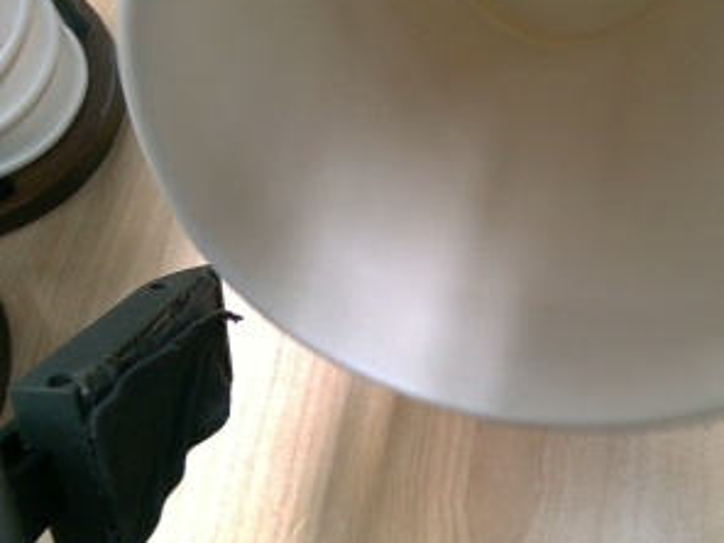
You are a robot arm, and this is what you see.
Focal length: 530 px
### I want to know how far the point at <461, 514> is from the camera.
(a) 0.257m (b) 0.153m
b

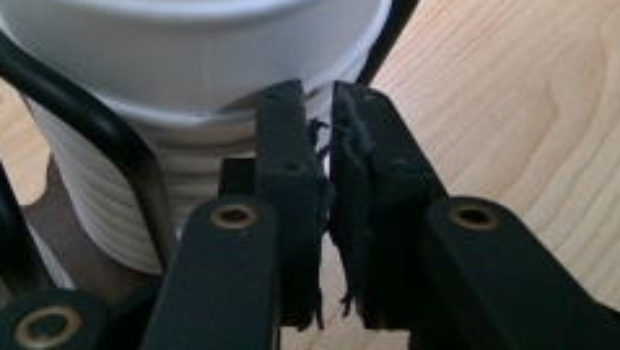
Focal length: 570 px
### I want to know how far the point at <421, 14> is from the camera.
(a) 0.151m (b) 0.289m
b

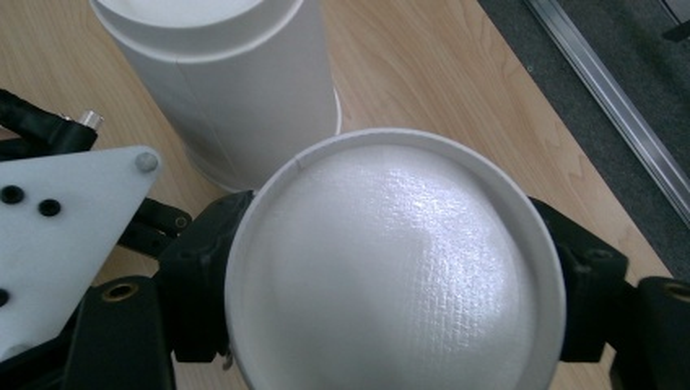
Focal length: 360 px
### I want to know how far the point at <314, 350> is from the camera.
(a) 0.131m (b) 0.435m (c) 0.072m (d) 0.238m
c

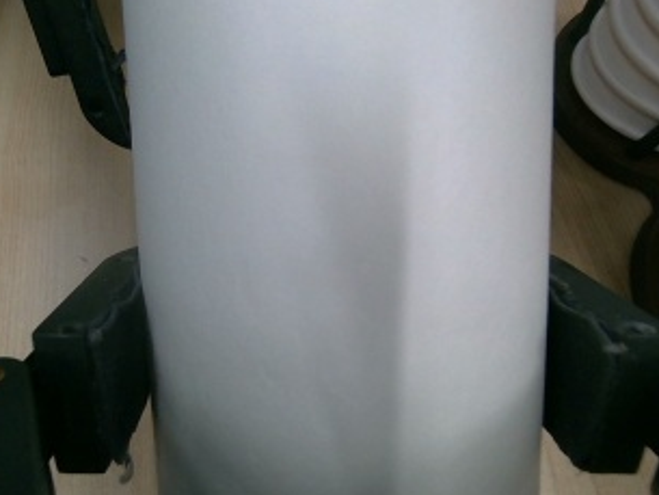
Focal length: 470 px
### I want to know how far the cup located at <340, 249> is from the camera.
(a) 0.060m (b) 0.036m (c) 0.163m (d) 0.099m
a

